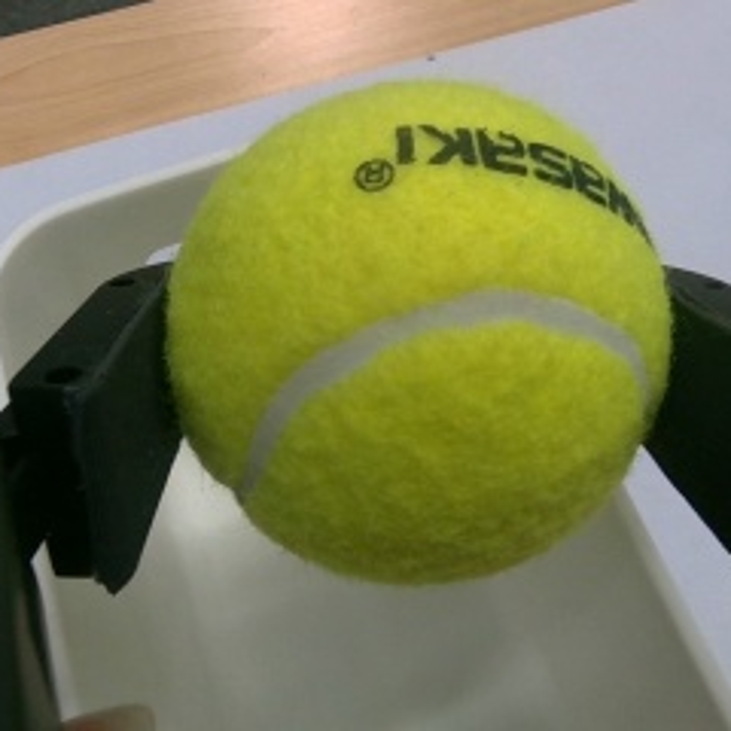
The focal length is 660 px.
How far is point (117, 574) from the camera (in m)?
0.082
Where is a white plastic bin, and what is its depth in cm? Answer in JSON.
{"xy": [242, 641], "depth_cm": 18.4}
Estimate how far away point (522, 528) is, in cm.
7.9
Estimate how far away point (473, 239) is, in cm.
7.2
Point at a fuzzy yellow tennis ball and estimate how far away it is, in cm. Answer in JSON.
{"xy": [421, 306], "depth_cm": 7.1}
